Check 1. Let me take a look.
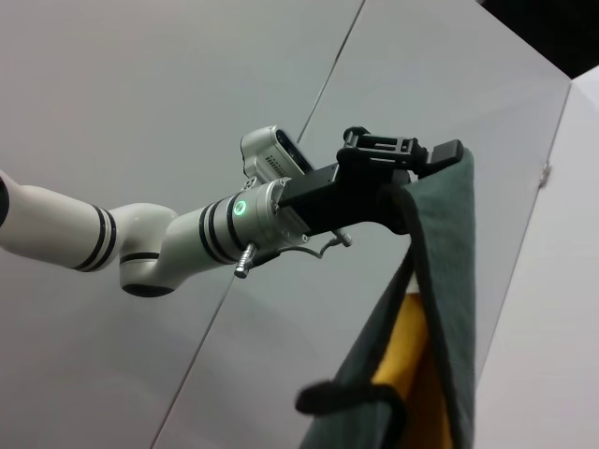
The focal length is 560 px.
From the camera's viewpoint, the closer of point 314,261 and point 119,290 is point 119,290.
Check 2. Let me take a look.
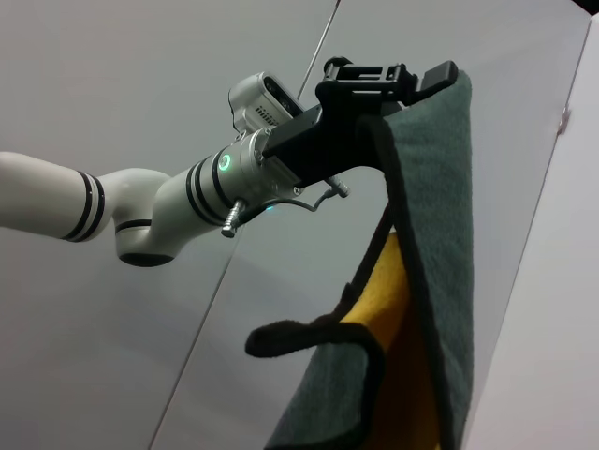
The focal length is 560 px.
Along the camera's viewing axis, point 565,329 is 70.5 cm out.
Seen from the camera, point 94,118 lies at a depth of 62.6 cm.
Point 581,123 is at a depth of 84.7 cm.
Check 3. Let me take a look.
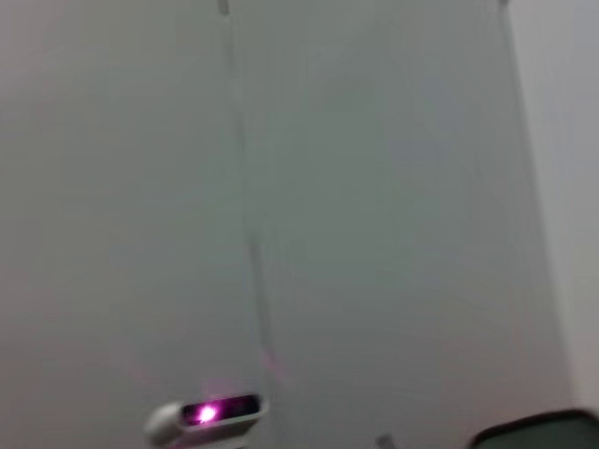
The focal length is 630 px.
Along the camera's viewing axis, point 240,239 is 76.6 cm out.
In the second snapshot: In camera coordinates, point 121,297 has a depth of 61.8 cm.
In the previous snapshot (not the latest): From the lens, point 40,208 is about 42.9 cm away.
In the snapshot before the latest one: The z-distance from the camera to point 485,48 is 84.0 cm.
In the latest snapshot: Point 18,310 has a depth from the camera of 70.2 cm.
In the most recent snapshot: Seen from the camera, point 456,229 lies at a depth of 82.7 cm.
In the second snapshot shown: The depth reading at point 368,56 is 76.4 cm.
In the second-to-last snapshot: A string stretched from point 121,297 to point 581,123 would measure 68.9 cm.
